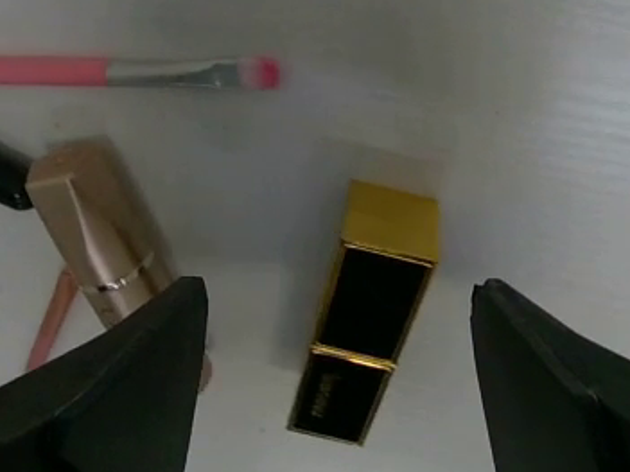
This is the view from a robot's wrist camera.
Comparing how far the point at (103, 428) and the point at (9, 110) are from the camera, the nearer is the point at (103, 428).
The estimated depth of the point at (379, 431) from the camera is 0.23 metres.
Looking through the camera, the point at (313, 295) is about 0.20 metres away.
